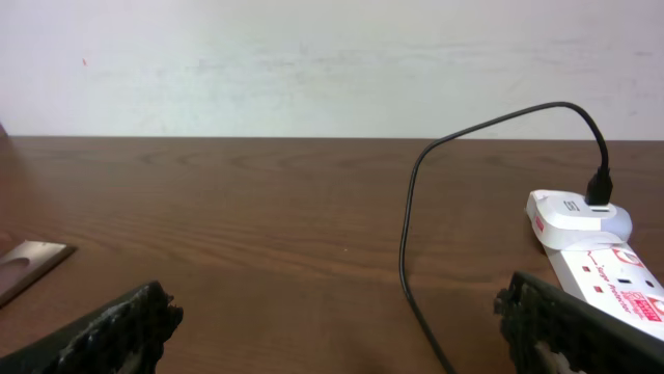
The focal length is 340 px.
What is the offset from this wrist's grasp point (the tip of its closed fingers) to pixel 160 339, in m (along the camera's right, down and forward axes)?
(-0.046, 0.007, -0.003)

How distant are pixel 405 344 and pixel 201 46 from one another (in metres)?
0.581

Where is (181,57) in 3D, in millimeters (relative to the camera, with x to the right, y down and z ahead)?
(-274, -237, 621)

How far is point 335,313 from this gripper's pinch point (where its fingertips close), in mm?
213

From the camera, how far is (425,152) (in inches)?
20.50

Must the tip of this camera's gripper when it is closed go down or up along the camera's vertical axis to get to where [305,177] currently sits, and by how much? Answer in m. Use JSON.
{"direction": "up", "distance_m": 0.047}

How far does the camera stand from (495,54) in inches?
20.18

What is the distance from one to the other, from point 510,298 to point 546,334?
1.3 cm

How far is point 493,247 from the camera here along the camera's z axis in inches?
13.45

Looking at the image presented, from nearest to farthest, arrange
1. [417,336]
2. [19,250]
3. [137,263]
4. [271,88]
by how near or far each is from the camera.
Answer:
[417,336] → [137,263] → [19,250] → [271,88]

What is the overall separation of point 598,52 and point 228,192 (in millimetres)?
573

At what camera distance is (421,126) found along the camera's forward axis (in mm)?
595

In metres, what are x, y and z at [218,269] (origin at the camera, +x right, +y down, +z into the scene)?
(-0.117, 0.089, 0.357)

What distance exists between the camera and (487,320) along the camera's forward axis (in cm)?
27.2

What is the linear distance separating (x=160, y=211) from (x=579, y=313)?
0.495m

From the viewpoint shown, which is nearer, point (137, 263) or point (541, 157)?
point (137, 263)

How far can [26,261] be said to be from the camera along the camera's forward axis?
39.0cm

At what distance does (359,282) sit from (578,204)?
0.701 ft

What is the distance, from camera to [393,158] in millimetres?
535

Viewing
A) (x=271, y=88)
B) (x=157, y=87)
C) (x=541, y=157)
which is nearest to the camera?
(x=541, y=157)

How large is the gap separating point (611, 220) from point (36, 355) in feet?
1.234

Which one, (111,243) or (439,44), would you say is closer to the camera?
(111,243)

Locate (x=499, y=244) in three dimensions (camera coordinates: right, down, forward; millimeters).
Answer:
(175, 61, 344)

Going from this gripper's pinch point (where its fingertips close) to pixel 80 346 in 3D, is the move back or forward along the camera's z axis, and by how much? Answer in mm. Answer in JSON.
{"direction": "back", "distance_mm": 29}

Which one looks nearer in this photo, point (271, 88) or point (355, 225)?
point (355, 225)

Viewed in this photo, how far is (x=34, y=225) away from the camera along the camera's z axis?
0.474m

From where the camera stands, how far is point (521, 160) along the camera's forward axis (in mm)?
489
